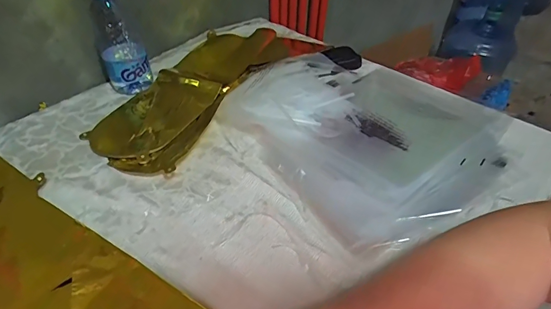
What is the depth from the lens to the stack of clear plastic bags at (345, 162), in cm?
49.7
